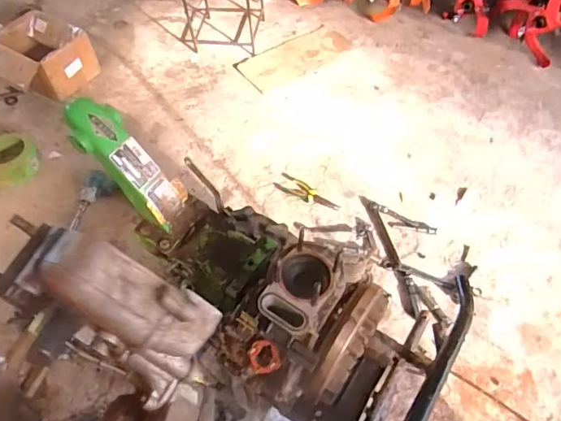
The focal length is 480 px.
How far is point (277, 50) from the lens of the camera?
2.131 m

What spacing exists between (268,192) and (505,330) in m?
0.852

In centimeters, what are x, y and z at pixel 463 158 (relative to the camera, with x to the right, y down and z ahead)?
(66.5, -19.2, 181.2)

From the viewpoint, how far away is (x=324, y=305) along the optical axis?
770 mm

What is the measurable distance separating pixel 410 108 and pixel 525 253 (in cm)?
69.7

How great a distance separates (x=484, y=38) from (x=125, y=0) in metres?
1.708

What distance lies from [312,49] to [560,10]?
980 millimetres

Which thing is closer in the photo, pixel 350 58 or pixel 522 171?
pixel 522 171

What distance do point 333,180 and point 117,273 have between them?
1491 mm

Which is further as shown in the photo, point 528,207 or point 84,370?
point 528,207

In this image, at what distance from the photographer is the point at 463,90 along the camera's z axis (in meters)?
2.001

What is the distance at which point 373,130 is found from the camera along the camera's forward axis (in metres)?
1.892

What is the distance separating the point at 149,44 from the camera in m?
2.155

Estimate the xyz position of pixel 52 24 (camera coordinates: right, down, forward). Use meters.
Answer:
(-0.979, -0.798, 1.958)

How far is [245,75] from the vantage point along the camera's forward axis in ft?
6.671

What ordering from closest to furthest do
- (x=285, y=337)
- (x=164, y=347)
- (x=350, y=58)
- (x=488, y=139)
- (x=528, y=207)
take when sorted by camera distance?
1. (x=164, y=347)
2. (x=285, y=337)
3. (x=528, y=207)
4. (x=488, y=139)
5. (x=350, y=58)

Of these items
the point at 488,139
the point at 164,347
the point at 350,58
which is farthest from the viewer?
the point at 350,58

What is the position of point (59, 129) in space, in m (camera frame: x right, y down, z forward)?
(-0.907, -0.332, 1.897)

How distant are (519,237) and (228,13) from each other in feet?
5.158

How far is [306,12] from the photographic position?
222.9 centimetres

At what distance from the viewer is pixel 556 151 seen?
6.001 ft

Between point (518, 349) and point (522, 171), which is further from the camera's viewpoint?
point (522, 171)

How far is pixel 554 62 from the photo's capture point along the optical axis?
6.746 ft
